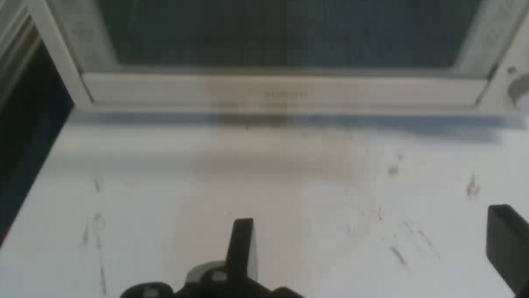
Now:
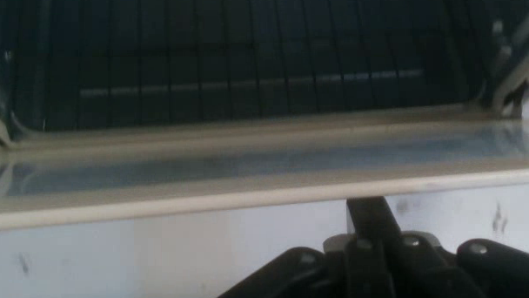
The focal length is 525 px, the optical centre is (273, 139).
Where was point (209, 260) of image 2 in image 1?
[238, 187]
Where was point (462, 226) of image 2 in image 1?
[441, 181]
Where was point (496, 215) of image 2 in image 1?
[470, 177]
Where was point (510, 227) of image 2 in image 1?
[481, 186]
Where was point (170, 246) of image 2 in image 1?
[210, 174]
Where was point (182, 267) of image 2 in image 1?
[218, 190]
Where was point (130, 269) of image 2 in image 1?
[179, 187]
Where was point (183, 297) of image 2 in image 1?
[216, 209]
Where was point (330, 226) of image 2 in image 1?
[335, 172]
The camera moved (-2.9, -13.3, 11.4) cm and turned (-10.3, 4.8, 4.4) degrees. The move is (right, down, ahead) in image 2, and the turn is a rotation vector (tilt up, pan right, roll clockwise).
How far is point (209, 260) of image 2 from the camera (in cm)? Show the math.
In image 1: (238, 187)
Lens distortion: small
Without the rotation = (238, 187) rotated by (10.3, -4.8, -4.4) degrees = (194, 97)
Shift in y = 97 - 260 = -163 px
Pixels from centre = 97 - 139 = -42 px
Depth = (focal length · move down - pixels from centre · move ahead) / shift = (525 · (-13.3) - (-42) · 11.4) / (-163) = (-6982.5 - (-478.8)) / (-163) = -6503.7 / (-163) = 39.9 cm
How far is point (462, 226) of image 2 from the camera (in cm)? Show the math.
In image 1: (441, 181)
Lens distortion: small
Without the rotation = (441, 181) rotated by (10.3, -4.8, -4.4) degrees = (393, 75)
Shift in y = 75 - 226 = -151 px
Pixels from centre = 75 - 139 = -64 px
Depth = (focal length · move down - pixels from centre · move ahead) / shift = (525 · (-13.3) - (-64) · 11.4) / (-151) = (-6982.5 - (-729.6)) / (-151) = -6252.9 / (-151) = 41.4 cm
